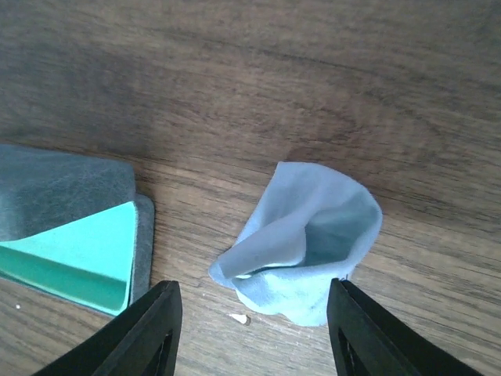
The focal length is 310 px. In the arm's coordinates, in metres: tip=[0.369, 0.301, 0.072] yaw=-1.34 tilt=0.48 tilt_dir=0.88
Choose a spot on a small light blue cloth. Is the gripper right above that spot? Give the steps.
Small light blue cloth: at (314, 225)
Going straight down, the gripper lands at: (272, 274)
Offset right in the picture: about 0.013 m
Offset up in the picture: about 0.016 m
Picture right, in the arm's axes = (cos(yaw), sin(yaw)) = (cos(-1.34), sin(-1.34)) = (0.229, -0.973)
Picture up, in the arm's axes = (-sin(yaw), cos(yaw)) = (0.973, 0.229)
Move = offset right * picture right + offset up * picture up = 0.013 * (0.229, -0.973) + 0.016 * (0.973, 0.229) = (0.019, -0.009) m
Target = tip + move = (0.369, 0.301) + (0.019, -0.009) = (0.388, 0.292) m
Distance to move = sqrt(0.019^2 + (-0.009)^2) = 0.021 m
Lined up (within 0.02 m)? 0.021 >= 0.02, so no
